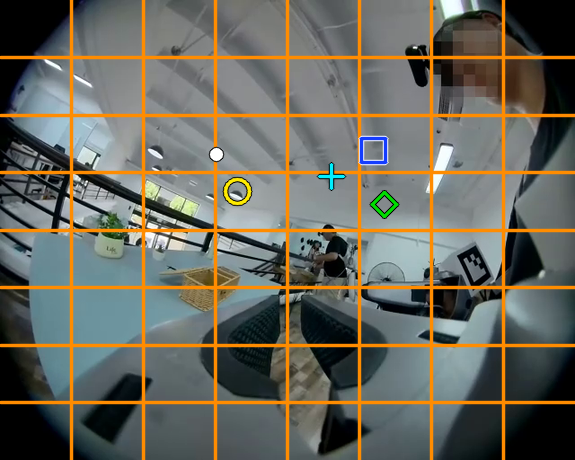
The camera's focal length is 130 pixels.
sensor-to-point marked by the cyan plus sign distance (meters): 4.1
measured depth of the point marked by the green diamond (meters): 3.2
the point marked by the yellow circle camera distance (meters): 4.9
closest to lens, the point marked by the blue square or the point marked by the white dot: point marked by the blue square
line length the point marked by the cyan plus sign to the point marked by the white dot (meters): 4.3
